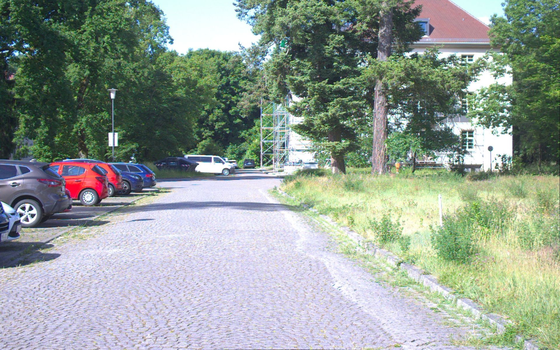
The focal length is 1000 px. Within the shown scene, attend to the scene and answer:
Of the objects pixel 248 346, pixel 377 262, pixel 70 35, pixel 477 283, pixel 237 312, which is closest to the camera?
pixel 248 346

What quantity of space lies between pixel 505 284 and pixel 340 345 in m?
3.38

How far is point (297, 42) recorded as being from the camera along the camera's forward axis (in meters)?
56.6

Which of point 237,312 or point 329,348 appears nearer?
point 329,348

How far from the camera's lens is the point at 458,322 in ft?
32.2

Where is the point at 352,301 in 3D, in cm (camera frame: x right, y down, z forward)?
(82, 142, 1096)

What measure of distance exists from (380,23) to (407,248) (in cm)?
4210

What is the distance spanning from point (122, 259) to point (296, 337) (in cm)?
726

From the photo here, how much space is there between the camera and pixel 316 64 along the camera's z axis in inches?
2239

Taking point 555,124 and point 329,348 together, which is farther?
point 555,124

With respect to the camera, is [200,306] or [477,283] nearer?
[200,306]

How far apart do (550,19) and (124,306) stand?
71.5 m

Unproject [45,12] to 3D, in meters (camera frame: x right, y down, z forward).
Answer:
(-14.59, -9.90, 62.56)

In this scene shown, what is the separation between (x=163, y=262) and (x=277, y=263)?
1.68 meters

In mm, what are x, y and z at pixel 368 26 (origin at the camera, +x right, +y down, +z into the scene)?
(4755, -7584, 52794)

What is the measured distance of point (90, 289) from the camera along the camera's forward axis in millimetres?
11911

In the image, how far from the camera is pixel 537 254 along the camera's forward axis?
1323 cm

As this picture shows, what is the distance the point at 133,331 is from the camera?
8.82m

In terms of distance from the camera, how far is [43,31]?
60.9m

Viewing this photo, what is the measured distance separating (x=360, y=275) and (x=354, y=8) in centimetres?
4241

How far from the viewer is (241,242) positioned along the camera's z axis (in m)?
18.2

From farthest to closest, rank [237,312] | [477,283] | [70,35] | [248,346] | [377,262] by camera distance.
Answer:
[70,35] > [377,262] > [477,283] > [237,312] > [248,346]

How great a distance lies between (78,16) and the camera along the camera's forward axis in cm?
6336
